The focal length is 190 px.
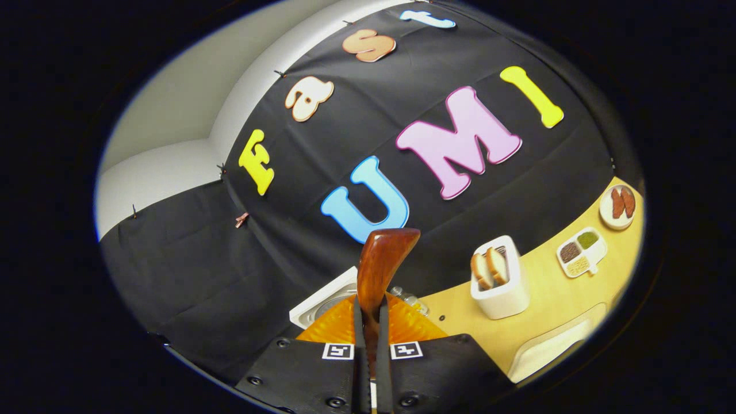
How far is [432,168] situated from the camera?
575 mm

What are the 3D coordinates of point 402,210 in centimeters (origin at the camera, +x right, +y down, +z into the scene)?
(12.7, -0.2, 67.2)

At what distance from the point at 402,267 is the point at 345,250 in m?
0.260

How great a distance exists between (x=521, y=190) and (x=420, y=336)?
645 millimetres

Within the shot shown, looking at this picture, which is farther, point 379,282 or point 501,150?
point 501,150

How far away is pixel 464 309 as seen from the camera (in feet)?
1.548

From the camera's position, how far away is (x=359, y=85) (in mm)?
544

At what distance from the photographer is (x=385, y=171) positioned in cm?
64.4

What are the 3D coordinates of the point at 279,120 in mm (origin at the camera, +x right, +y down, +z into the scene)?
(-434, -501, 730)

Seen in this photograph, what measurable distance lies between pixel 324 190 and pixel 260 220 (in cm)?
41.4

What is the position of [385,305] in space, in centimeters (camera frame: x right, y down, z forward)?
(1.2, 7.2, 10.8)

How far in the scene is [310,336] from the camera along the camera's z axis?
74 millimetres

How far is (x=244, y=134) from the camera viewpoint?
2.649 ft

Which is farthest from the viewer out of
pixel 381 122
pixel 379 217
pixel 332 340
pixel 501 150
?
pixel 379 217

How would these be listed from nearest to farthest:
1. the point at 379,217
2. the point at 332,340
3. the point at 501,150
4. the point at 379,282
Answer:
the point at 332,340, the point at 379,282, the point at 501,150, the point at 379,217

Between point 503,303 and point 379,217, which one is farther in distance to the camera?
point 379,217

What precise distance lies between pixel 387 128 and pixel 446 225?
1.453 ft

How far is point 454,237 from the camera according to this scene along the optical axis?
631 mm

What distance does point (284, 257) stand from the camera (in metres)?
0.852

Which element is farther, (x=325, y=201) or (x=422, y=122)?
(x=325, y=201)

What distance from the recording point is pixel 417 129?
1.774ft

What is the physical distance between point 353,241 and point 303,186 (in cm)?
35.2

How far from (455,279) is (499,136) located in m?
0.666
